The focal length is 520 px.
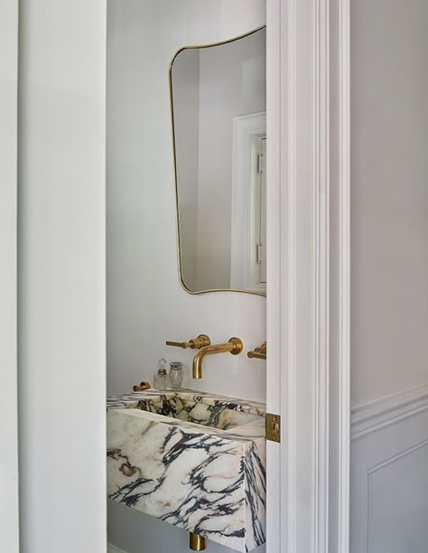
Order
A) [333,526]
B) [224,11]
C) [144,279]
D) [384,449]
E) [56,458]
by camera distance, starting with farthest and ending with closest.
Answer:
1. [144,279]
2. [224,11]
3. [384,449]
4. [333,526]
5. [56,458]

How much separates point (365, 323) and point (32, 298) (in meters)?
1.15

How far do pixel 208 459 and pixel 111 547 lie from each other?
3.67 ft

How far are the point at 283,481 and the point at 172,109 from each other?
4.54 feet

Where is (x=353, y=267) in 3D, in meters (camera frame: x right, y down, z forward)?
(0.35, -0.02, 1.29)

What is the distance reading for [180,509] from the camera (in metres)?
1.39

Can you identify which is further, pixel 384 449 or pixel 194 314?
pixel 194 314

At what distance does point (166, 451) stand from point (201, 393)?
1.39 ft

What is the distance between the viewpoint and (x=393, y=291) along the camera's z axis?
147cm

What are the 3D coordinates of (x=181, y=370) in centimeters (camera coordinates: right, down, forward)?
(-12, 34, 187)

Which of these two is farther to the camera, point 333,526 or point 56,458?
point 333,526

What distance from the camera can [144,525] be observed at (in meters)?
2.03

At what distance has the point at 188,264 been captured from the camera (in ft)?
6.39

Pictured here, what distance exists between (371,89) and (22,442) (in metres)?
1.32

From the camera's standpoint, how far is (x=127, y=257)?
7.06 ft

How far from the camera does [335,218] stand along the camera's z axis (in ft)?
3.96

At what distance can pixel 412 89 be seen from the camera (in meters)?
1.57

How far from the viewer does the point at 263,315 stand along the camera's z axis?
5.49 ft

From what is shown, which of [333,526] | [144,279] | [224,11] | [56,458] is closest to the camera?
[56,458]

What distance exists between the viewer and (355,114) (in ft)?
4.25

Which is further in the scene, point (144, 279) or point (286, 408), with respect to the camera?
point (144, 279)

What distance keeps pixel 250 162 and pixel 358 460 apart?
3.19 ft

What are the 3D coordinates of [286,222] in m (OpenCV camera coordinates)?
(0.17, -0.13, 1.24)
